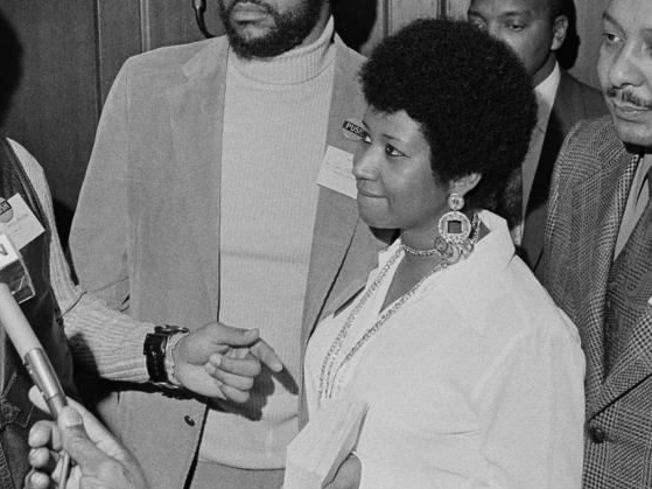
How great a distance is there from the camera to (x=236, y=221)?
8.87ft

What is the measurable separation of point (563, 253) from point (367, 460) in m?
0.75

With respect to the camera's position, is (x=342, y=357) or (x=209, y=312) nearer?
(x=342, y=357)

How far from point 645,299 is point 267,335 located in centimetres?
98

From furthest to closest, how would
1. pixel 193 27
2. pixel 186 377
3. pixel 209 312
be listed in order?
pixel 193 27 > pixel 209 312 > pixel 186 377

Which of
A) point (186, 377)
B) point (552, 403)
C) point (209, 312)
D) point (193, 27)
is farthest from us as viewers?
point (193, 27)

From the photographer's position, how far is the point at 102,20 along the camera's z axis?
3.69m

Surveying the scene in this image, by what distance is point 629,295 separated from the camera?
82.8 inches

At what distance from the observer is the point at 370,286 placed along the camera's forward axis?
2.29 m

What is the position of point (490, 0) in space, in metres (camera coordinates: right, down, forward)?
(0.52, -0.78, 3.30)

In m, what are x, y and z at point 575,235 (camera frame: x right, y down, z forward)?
(0.55, -0.02, 2.33)

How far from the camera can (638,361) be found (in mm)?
2000

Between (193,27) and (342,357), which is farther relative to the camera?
(193,27)

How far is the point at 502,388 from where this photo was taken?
1846 mm

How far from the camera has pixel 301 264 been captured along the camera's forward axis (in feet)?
8.79

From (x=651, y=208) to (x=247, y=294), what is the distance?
1.03 meters

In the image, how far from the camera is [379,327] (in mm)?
2077

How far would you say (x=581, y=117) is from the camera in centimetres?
330

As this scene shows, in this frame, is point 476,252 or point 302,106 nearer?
point 476,252

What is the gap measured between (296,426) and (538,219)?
3.30ft

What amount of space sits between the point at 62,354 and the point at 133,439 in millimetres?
707

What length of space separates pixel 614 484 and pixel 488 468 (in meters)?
0.33

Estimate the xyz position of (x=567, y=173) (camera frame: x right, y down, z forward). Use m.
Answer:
(0.55, -0.17, 2.42)
